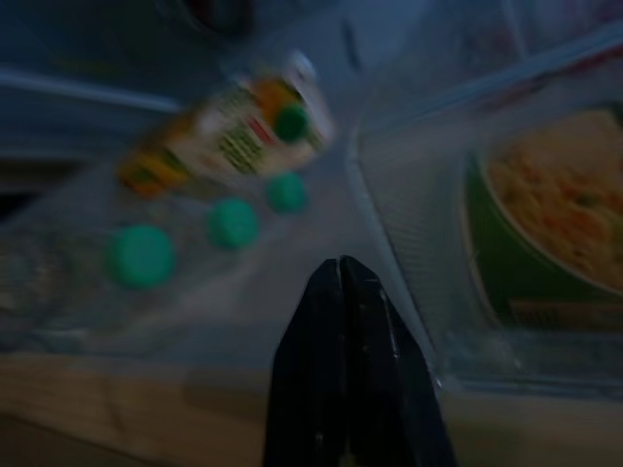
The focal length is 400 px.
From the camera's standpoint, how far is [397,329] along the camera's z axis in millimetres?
76

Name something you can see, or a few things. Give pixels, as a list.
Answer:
- juice carton (230, 136)

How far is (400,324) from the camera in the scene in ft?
0.253

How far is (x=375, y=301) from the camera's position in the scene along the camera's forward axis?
8.1 cm

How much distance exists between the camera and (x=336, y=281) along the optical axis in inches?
3.47

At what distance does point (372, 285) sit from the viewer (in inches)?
3.38

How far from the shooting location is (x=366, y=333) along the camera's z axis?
7.3cm

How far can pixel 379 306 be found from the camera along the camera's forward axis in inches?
3.13

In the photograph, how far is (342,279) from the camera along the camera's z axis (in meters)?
0.090
